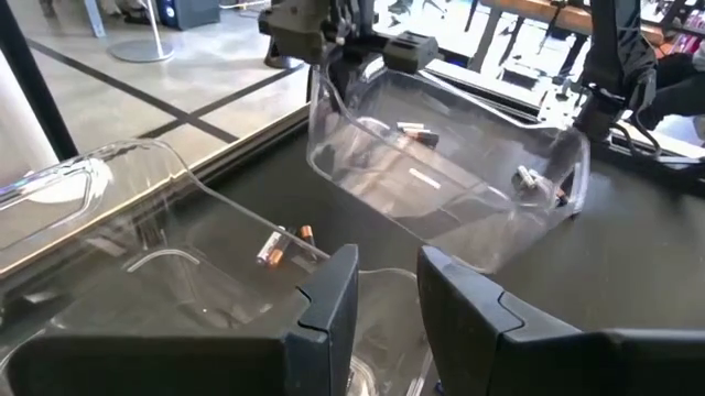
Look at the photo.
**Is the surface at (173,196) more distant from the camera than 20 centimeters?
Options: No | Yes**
Yes

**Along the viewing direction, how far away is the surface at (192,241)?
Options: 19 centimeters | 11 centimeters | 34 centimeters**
34 centimeters

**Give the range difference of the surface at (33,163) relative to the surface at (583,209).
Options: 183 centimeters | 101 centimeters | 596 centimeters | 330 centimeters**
101 centimeters

